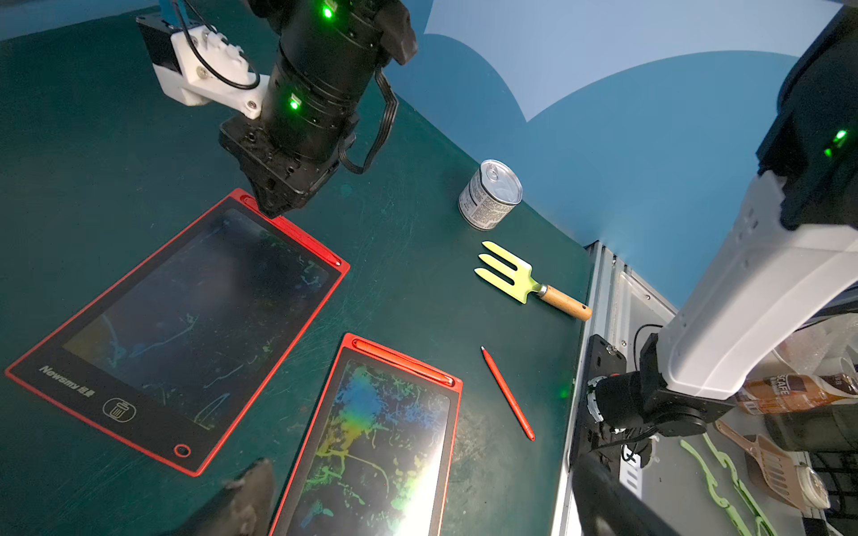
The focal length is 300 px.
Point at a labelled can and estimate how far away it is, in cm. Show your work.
Location: (489, 196)
Endpoints: (464, 218), (511, 171)
Size in pixels = sqrt((511 - 464)**2 + (218 - 171)**2) = 66 px
True size ~ 9.3 cm
Distance = focal length * true size / size in pixels = 300 * 9.3 / 66 = 42.3 cm
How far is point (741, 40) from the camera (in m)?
0.36
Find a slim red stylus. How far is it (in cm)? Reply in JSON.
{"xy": [489, 362], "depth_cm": 36.5}
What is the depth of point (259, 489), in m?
0.08
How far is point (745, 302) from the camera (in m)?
0.22
